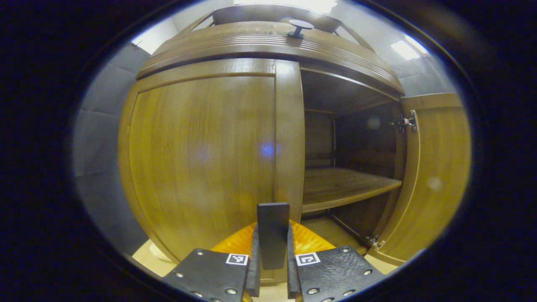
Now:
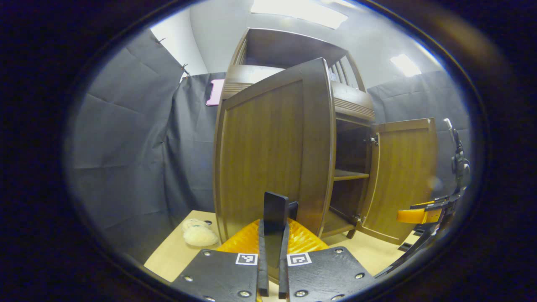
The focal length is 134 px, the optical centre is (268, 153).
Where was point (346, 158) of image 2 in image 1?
[359, 153]
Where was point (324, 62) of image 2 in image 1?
moved
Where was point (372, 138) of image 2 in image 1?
[406, 120]
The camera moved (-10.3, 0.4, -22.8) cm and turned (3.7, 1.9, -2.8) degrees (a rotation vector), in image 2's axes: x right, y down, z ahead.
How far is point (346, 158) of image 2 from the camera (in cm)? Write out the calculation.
Same point in image 1: (359, 153)
Lens distortion: too large to triangulate
Depth by eye ≈ 59.0 cm
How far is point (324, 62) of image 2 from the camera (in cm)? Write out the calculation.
Same point in image 1: it moved, so can't triangulate
Depth by eye ≈ 13.8 cm
